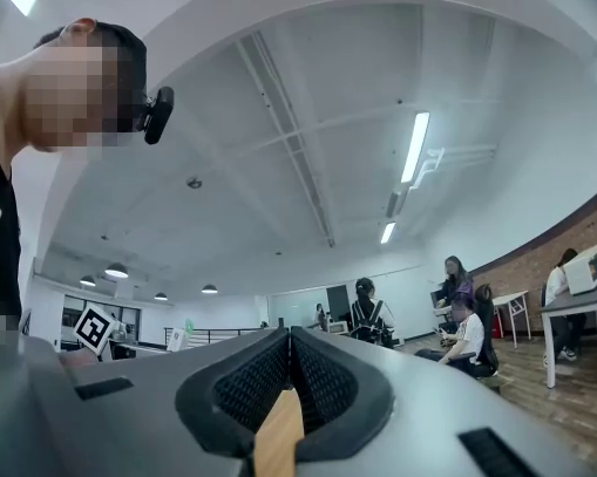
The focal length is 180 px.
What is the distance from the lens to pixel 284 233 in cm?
494.3

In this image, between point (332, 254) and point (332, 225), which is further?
point (332, 254)

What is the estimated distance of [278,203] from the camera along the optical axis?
3.767m

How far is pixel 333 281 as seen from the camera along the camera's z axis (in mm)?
5665

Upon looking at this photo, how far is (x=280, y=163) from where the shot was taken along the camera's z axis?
282.4 centimetres

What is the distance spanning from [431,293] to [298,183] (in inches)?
193.86

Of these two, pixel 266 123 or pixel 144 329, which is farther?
pixel 144 329

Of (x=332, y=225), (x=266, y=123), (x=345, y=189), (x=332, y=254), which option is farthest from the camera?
(x=332, y=254)

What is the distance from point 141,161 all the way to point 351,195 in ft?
13.248

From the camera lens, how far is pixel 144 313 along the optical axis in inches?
199.22

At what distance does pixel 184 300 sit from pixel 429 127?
799.3cm

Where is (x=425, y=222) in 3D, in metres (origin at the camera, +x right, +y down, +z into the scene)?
(3.725, -0.498, 4.646)

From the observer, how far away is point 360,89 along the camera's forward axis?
1767mm

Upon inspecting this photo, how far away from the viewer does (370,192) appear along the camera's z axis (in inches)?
143.75

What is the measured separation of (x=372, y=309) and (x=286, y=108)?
2462 millimetres

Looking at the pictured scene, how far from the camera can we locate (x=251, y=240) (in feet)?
16.898

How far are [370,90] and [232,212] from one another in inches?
133.52

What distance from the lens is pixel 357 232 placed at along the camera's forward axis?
541.4 cm

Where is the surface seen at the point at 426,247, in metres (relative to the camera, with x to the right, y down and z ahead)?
(4.095, 0.278, 5.044)

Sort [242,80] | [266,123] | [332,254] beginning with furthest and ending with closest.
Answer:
[332,254] > [266,123] > [242,80]

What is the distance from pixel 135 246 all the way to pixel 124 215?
1.683m

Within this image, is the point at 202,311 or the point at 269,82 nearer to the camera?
the point at 269,82

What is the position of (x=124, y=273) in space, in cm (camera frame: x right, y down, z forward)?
(-385.4, 76.5, 290.9)
